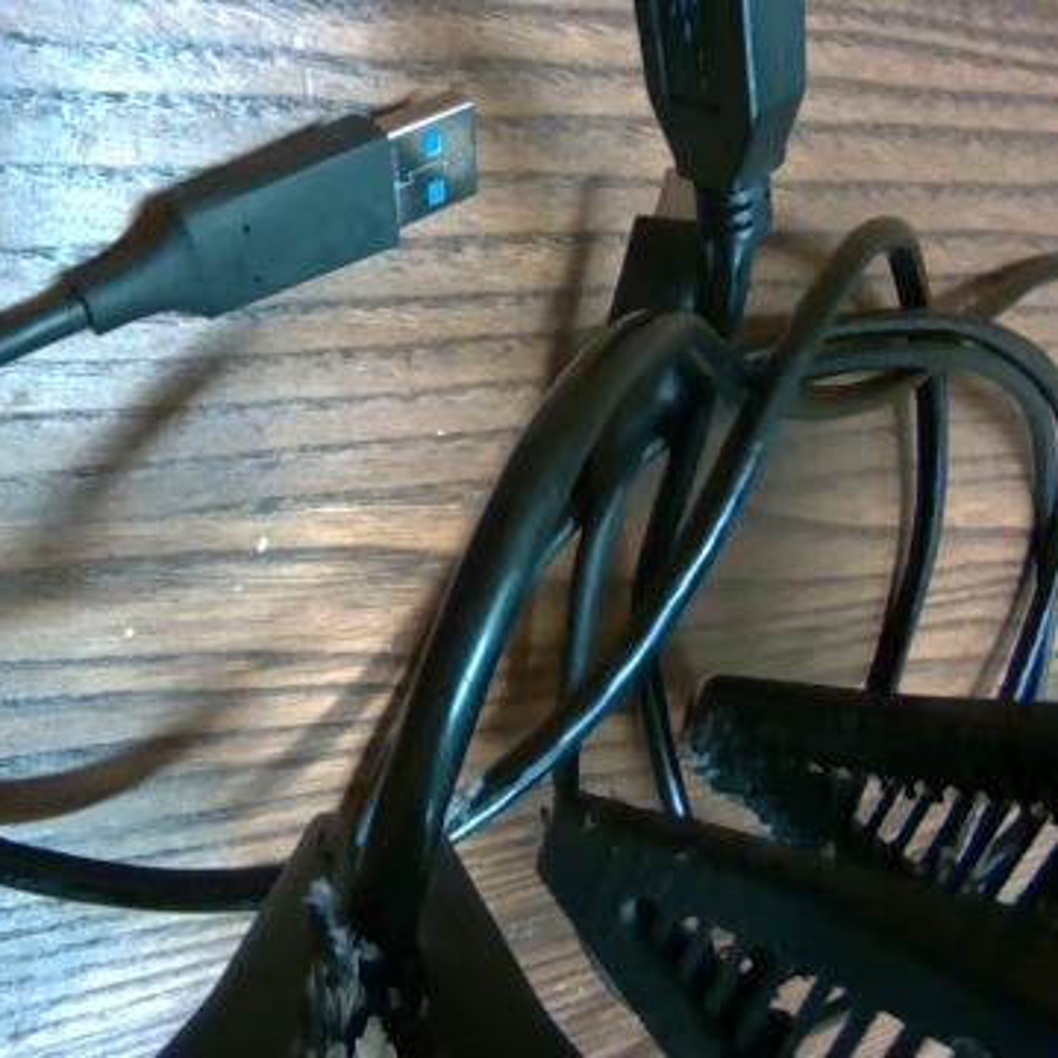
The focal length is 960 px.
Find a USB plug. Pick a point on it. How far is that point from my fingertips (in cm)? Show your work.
Where the fingertips would meet: at (383, 869), depth ≈ 9.5 cm
USB plug: at (304, 207), depth ≈ 10.2 cm
Ahead = object depth - fingertip depth = 10.2 - 9.5 = 0.7 cm
Right of the fingertips ≈ -0.9 cm
Down from the fingertips ≈ -6.8 cm
Straight-line distance = √(ahead² + right² + down²) = √(0.7² + (-0.9)² + (-6.8)²) = 6.9 cm
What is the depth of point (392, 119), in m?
0.110
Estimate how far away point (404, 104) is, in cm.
11.5
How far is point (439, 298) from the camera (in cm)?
12.5
